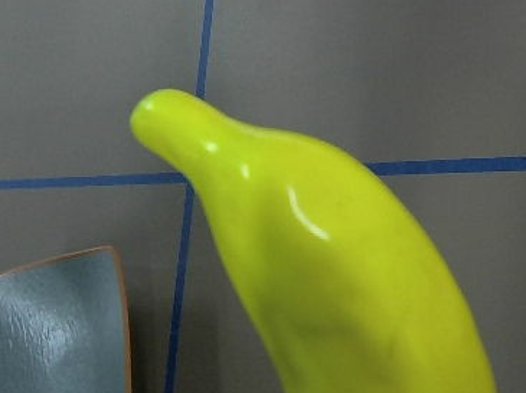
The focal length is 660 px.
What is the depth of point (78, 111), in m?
0.746
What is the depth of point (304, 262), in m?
0.117
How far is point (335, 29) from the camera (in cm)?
58.3
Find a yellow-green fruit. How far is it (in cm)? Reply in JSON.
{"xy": [352, 300], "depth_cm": 11.4}
